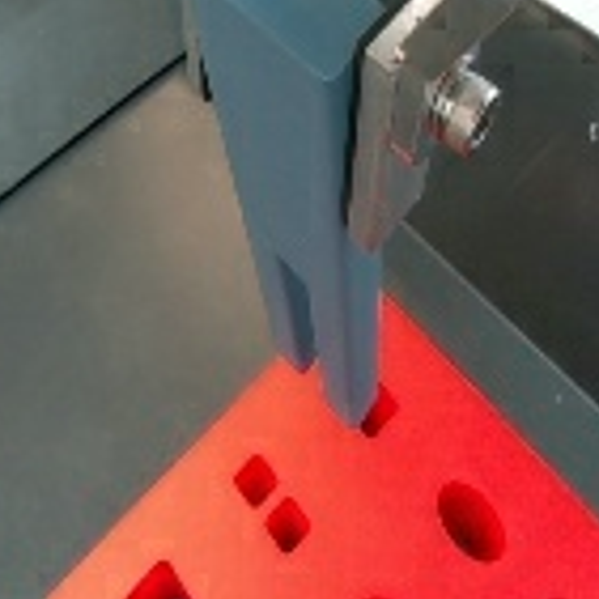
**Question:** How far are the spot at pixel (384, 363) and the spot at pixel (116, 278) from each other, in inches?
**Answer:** 7.8 inches

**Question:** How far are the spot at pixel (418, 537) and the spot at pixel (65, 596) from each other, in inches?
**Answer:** 6.9 inches

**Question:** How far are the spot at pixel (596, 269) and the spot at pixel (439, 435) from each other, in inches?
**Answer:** 4.9 inches

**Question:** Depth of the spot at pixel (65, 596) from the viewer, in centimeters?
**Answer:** 32.1 centimeters

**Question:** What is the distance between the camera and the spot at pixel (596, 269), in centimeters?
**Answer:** 39.4 centimeters

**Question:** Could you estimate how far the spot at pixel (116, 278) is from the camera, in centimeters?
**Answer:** 46.2 centimeters

